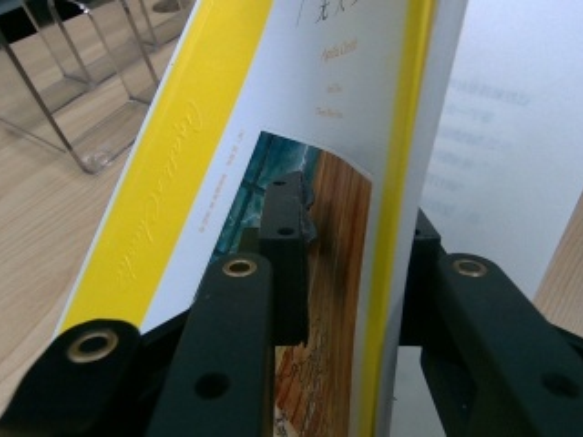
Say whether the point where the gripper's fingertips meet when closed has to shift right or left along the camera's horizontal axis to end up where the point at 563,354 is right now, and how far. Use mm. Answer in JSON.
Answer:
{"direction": "right", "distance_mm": 25}

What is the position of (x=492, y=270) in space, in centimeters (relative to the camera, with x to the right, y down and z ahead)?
(4.0, 1.0, 7.6)

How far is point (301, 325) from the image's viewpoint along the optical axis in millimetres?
87

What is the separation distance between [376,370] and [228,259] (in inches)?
1.47

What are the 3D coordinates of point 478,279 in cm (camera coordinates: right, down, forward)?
(3.5, 1.2, 7.4)

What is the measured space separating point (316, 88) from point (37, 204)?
230 mm

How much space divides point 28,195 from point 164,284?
6.86 inches

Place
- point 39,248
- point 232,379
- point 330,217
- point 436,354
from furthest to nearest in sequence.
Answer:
point 39,248 > point 330,217 > point 436,354 > point 232,379

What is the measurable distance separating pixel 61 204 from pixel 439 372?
266 millimetres

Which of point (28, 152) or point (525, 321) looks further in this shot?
point (28, 152)

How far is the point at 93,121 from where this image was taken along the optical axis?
12.96 inches

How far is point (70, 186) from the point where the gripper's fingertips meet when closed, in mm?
238

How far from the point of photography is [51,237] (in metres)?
0.249

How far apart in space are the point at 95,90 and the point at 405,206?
1.199 ft

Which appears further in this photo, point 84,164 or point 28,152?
point 28,152

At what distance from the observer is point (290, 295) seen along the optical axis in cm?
8.5

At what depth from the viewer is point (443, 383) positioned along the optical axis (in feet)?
0.246

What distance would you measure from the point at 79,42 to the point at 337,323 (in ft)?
1.518

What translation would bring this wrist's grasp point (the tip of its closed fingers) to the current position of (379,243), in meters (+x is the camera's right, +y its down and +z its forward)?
(0.004, 0.003, -0.032)

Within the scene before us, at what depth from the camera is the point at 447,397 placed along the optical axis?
73mm

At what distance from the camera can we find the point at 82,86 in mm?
364

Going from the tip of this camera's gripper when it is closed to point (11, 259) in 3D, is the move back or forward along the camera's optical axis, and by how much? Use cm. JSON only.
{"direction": "forward", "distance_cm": 12.9}

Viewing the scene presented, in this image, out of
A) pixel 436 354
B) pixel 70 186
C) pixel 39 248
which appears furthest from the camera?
pixel 70 186

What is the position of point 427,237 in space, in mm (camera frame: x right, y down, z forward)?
(28, 4, 79)

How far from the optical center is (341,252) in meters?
0.092

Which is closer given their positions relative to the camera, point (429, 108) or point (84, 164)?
point (429, 108)

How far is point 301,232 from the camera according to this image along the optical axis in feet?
0.285
